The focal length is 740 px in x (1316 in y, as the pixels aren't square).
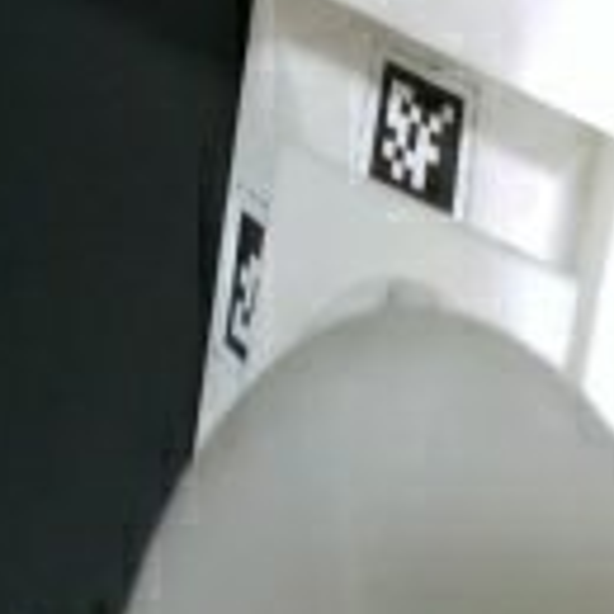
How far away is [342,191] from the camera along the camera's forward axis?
0.429 feet

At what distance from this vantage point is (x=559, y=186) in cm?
17.9

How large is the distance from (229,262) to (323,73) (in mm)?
36

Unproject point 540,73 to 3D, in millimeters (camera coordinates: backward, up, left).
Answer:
(-158, 28, -50)

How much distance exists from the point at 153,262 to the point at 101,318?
1.7 centimetres

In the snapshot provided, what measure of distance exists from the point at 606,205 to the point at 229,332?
0.302 ft

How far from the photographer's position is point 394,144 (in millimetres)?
175

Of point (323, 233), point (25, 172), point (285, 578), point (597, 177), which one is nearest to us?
point (285, 578)

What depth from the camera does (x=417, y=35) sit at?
0.158m

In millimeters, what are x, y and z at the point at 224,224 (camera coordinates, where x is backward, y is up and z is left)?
(-188, 12, 21)

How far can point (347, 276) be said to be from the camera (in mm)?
132

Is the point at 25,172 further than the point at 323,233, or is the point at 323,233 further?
the point at 25,172

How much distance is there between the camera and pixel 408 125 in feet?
0.576

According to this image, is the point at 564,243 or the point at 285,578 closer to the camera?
the point at 285,578

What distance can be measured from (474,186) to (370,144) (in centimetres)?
2.6

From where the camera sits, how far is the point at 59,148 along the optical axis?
0.649 feet

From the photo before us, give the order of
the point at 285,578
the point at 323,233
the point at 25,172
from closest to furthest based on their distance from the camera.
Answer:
the point at 285,578 < the point at 323,233 < the point at 25,172

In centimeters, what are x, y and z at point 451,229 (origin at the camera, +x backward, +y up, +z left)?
(-13.0, 0.8, -2.5)

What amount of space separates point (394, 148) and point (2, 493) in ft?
0.394

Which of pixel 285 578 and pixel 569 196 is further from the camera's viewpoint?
pixel 569 196

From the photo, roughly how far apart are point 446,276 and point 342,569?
0.072 metres

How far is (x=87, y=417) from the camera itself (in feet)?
0.676

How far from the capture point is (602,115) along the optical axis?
6.23 inches
